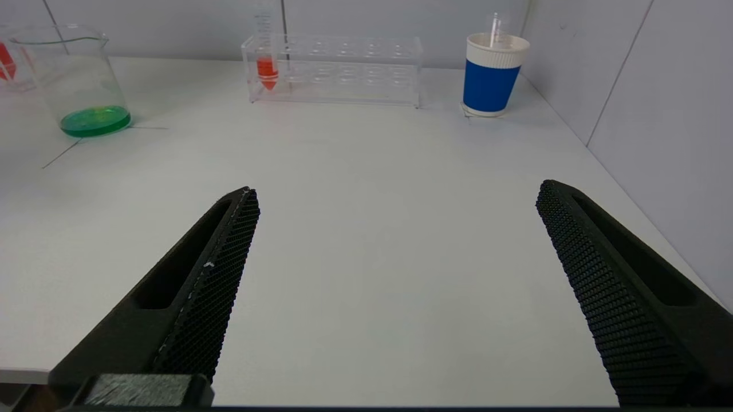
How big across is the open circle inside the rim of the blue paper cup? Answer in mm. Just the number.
64
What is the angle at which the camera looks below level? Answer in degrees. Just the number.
38
